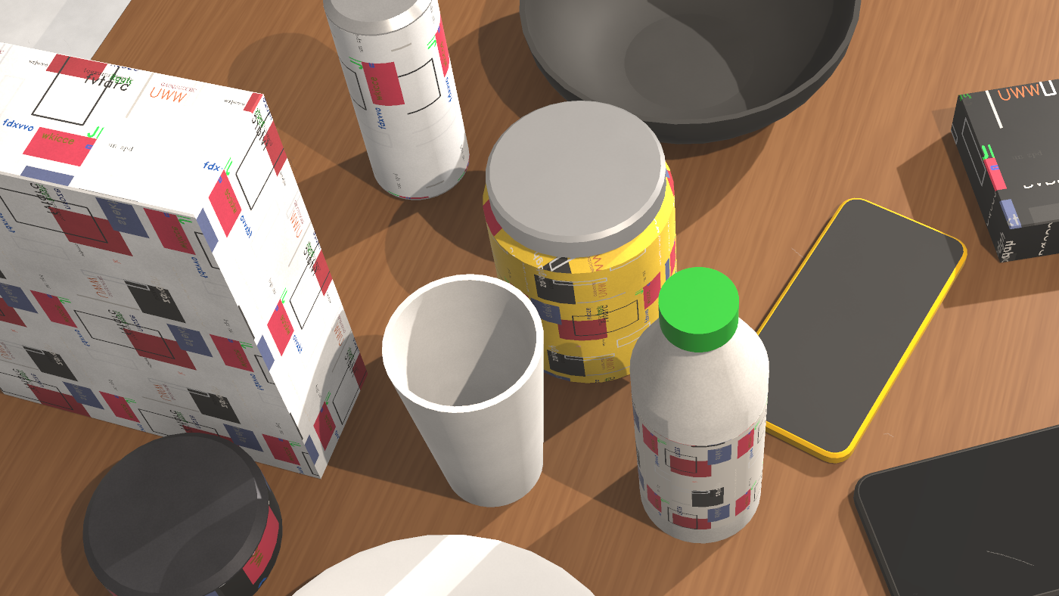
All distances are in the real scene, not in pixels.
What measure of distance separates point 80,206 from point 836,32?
0.419 meters

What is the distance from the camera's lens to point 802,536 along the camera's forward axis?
0.662 m

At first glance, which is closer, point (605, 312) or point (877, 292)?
point (605, 312)

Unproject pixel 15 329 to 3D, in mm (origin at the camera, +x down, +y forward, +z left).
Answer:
(14, 671, 234)

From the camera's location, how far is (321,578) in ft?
2.131

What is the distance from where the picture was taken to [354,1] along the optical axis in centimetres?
68.8

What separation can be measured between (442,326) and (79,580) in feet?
0.696

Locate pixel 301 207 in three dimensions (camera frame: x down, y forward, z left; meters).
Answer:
(-0.038, 0.614, 0.095)

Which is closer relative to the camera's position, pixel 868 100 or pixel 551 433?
pixel 551 433

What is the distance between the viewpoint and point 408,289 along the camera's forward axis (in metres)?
0.759

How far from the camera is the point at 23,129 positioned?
56.0cm

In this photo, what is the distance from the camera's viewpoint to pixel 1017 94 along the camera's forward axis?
75.1cm

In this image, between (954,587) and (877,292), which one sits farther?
(877,292)

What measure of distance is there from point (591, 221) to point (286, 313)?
134 mm

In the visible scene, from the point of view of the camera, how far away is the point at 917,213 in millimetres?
753

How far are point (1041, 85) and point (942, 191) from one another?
0.239 feet

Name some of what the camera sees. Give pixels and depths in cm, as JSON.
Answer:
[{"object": "bottle", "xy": [700, 409], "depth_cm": 57.0}, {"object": "box", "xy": [165, 262], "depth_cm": 56.7}]

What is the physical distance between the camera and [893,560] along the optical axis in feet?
2.109
